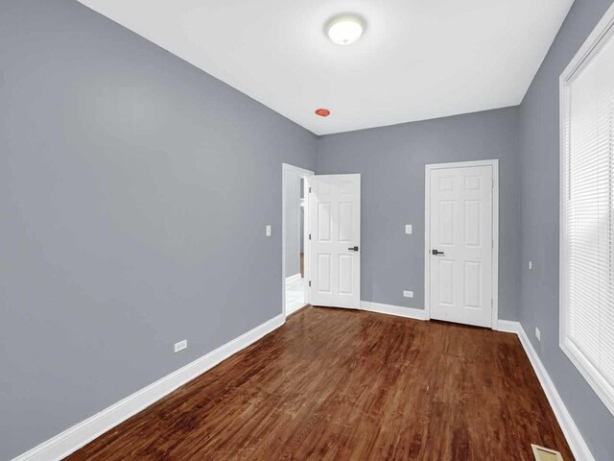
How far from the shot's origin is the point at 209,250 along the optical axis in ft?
9.24

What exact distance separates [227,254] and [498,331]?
11.0ft

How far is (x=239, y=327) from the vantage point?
3201 mm

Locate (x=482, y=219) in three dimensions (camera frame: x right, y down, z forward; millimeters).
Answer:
(2187, -138, 3740)

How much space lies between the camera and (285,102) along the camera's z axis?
11.3 feet

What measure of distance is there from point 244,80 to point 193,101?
22.4 inches

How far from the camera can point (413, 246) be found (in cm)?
414

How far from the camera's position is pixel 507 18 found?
198 centimetres

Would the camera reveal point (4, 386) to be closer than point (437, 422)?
Yes

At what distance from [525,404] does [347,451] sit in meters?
1.44

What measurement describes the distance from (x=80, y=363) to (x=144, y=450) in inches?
26.1

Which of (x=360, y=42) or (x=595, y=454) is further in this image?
(x=360, y=42)

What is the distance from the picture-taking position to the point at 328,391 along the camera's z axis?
7.96ft

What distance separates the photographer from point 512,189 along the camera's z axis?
3.56 metres

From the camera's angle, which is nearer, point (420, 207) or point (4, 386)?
point (4, 386)

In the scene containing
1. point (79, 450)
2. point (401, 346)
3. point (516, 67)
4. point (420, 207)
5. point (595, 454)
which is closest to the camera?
point (595, 454)

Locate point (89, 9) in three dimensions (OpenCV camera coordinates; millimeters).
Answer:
(-1361, -1385, 1875)

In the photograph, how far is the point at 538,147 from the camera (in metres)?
2.66

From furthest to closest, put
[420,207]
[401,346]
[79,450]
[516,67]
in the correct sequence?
[420,207] → [401,346] → [516,67] → [79,450]

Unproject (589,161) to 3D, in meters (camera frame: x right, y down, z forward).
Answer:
(1.60, -0.39, 1.69)

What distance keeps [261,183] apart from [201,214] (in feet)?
3.16

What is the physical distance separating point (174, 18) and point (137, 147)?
0.89m

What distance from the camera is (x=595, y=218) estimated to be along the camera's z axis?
163 centimetres
